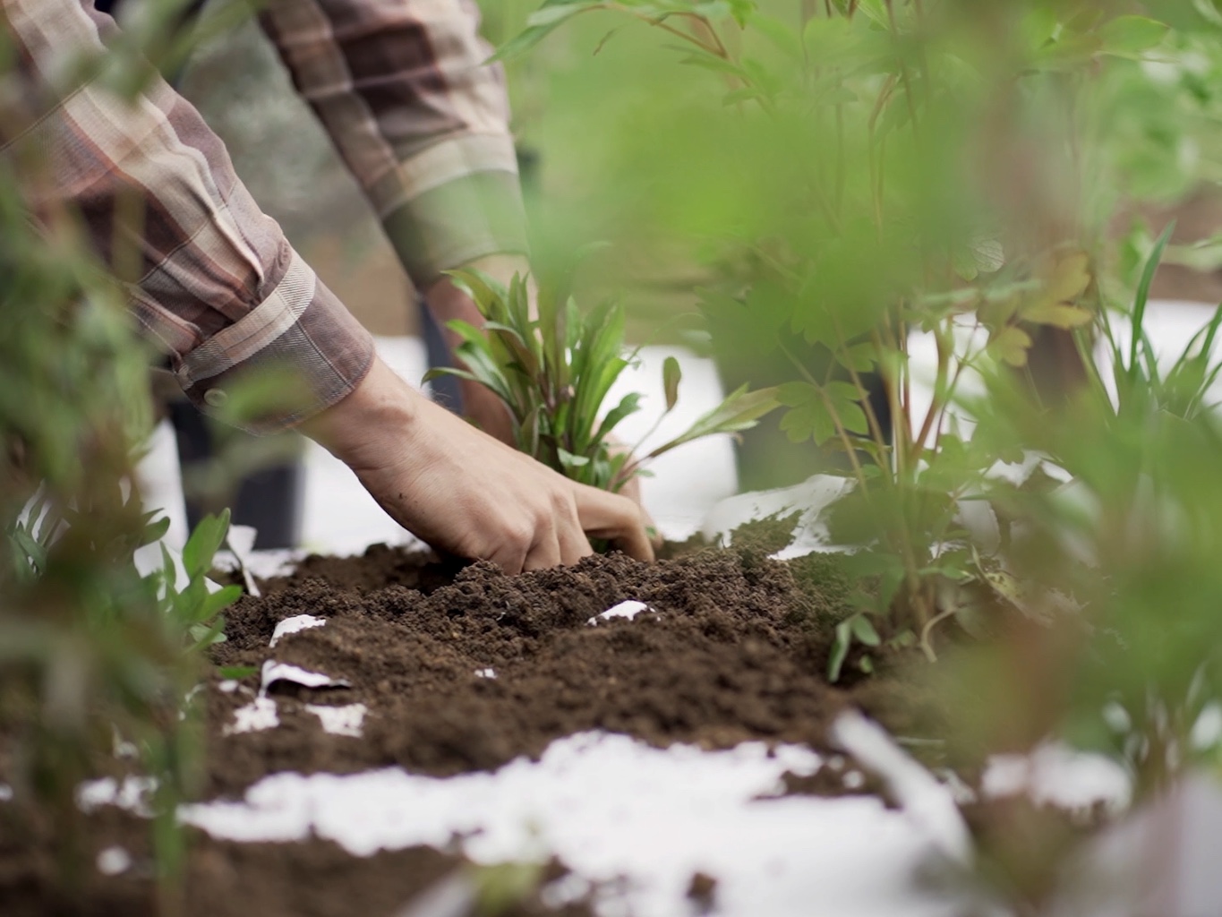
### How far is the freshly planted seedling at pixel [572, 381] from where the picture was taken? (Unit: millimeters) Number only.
1116

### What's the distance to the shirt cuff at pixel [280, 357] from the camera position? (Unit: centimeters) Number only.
92.5

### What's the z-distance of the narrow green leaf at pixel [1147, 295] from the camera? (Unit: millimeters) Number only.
841

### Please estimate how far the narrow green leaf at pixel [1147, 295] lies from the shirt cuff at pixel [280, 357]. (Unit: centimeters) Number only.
46.0

